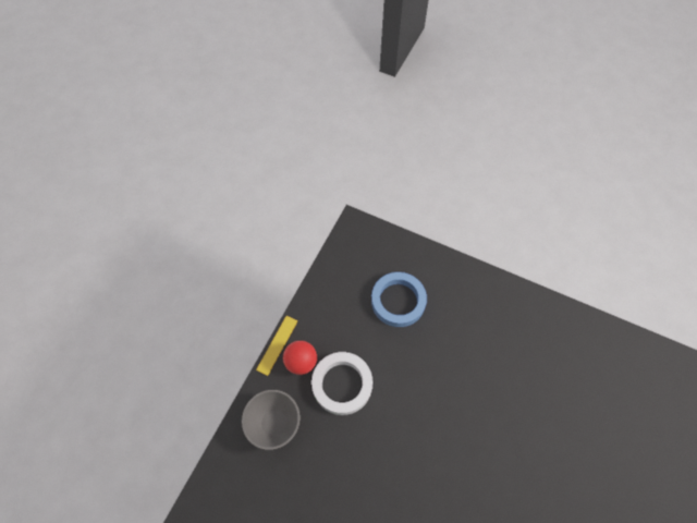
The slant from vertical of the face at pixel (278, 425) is 89°.
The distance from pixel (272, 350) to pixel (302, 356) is 8.7 centimetres.
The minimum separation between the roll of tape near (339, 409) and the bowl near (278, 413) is 4.1 centimetres.
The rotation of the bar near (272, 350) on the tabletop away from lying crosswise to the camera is 64°.
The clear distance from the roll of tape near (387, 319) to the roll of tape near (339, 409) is 9.0 centimetres.
